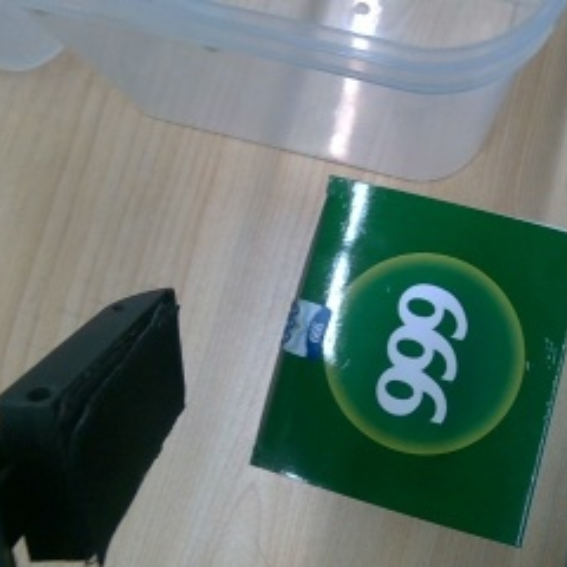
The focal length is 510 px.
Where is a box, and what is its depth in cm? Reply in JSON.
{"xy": [409, 400], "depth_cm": 13.9}
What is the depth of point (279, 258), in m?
0.228
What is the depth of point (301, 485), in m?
0.215
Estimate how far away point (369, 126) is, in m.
0.181
